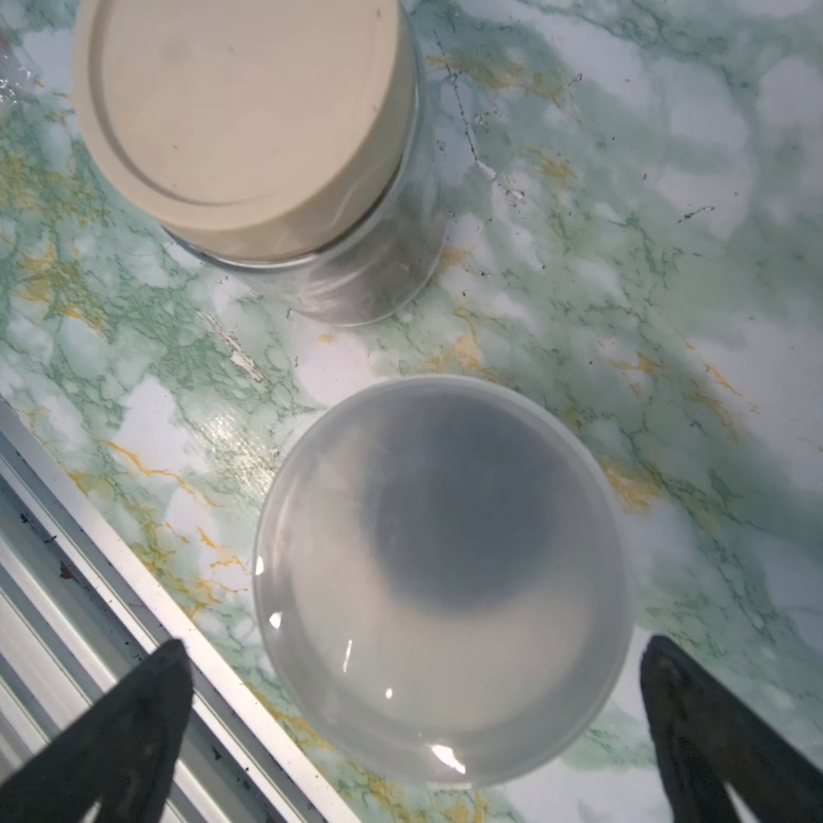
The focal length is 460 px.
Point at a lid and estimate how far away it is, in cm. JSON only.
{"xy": [246, 104], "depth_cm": 10.7}
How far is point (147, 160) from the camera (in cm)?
10.7
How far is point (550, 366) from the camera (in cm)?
20.2
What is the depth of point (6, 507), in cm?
23.0
